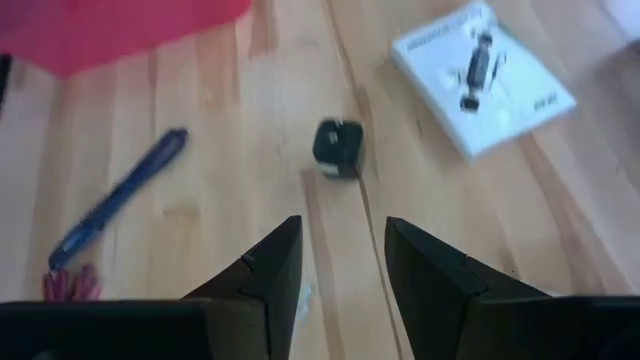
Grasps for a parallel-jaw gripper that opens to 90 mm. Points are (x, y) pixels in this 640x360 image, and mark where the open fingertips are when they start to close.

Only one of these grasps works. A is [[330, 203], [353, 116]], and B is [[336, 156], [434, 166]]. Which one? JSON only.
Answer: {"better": "A", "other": "finger_hits_object"}

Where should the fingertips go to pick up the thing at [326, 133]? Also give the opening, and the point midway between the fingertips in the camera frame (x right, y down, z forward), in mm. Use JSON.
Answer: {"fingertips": [[308, 152], [377, 164]], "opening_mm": 54, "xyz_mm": [19, -15, 249]}

